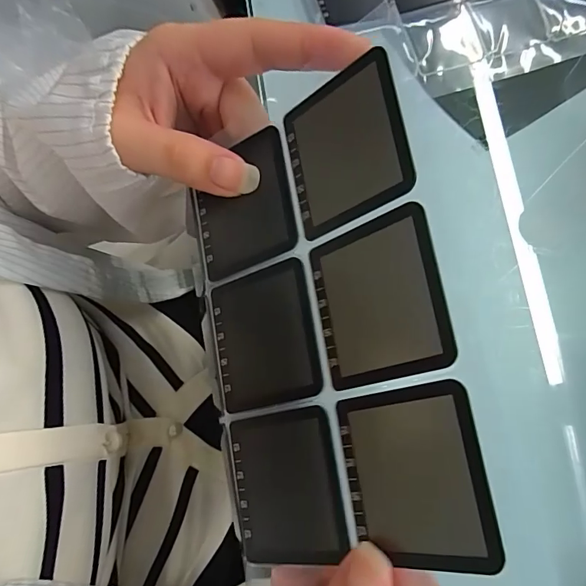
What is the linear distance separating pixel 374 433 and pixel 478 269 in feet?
0.598

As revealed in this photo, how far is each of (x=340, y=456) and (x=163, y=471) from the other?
0.224 metres

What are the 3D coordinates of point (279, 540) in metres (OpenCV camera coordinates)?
(-0.005, 0.096, 0.154)

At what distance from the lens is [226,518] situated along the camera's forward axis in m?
0.349

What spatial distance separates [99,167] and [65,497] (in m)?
0.182

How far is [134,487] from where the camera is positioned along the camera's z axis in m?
0.315

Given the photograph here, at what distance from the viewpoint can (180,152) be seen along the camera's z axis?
0.603 feet

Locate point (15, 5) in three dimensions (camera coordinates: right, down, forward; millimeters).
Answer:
(-354, -368, 628)

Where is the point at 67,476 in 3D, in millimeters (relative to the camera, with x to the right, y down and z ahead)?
(-127, 106, 246)

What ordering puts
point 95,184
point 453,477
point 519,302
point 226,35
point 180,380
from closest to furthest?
point 453,477 → point 226,35 → point 95,184 → point 519,302 → point 180,380

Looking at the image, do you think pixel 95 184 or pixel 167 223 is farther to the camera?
pixel 167 223

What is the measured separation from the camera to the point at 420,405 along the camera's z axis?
0.417 feet

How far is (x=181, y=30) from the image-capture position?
0.190 meters

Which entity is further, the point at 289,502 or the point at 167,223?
the point at 167,223

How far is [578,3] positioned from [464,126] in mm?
132

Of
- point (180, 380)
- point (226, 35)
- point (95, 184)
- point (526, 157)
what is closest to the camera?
point (226, 35)

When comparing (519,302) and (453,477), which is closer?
(453,477)

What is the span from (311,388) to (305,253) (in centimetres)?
5.3

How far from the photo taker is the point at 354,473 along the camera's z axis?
14.0 cm

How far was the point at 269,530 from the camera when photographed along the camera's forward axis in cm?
15.8

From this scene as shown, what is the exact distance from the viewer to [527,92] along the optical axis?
11.91 inches

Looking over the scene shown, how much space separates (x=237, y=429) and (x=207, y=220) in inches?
3.78

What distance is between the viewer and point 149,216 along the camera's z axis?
0.874ft
